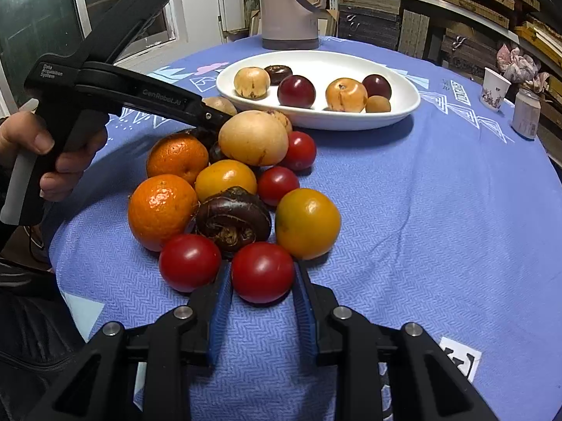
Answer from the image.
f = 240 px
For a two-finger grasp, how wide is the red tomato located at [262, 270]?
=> Approx. 3.0 cm
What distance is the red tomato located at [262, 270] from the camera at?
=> Approx. 10.3 cm
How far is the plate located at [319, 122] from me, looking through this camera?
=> Approx. 19.0 cm
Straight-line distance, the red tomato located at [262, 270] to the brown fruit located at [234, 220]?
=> Approx. 3.0 cm
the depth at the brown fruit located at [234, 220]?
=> Approx. 11.9 cm
